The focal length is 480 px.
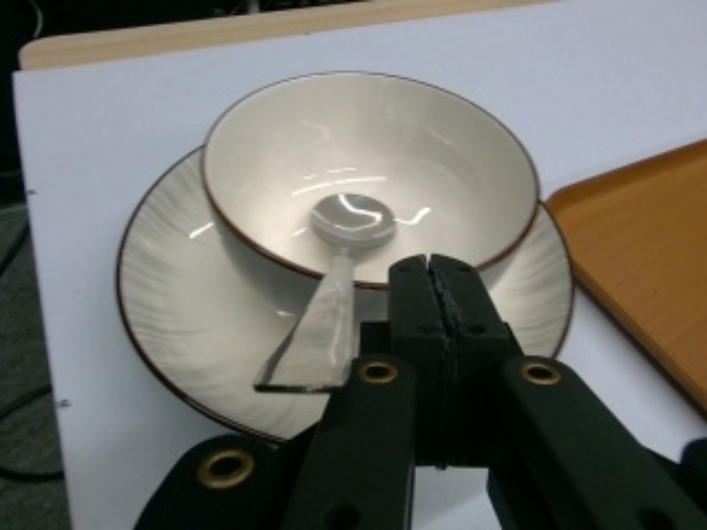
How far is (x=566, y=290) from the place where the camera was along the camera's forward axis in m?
0.19

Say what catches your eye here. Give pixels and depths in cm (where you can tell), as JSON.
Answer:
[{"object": "white bowl", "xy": [365, 155], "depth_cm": 20.9}, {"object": "metal spoon", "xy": [332, 299]}, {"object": "white plate", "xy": [177, 321], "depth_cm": 19.0}]

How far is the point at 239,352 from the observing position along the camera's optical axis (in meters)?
0.19

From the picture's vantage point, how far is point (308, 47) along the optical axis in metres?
0.37

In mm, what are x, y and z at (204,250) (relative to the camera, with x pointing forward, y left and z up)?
(216, 65, 6)

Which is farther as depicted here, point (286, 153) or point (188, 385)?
point (286, 153)

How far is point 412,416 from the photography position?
6.3 centimetres

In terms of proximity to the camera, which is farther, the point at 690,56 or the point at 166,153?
the point at 690,56

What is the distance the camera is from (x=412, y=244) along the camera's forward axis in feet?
0.66

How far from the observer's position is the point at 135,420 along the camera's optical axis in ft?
0.59

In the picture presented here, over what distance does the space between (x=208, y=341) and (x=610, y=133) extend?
299mm

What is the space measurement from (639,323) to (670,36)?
1.280 ft

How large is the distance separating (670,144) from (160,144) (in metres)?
0.34

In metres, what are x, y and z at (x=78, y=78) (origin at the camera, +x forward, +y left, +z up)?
(0.321, 0.177, 0.121)

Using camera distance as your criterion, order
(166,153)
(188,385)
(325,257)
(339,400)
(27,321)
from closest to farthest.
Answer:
(339,400) → (188,385) → (325,257) → (166,153) → (27,321)

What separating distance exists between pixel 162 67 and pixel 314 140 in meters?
0.19

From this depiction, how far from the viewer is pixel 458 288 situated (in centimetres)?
9.7

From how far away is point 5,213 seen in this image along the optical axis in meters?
1.17
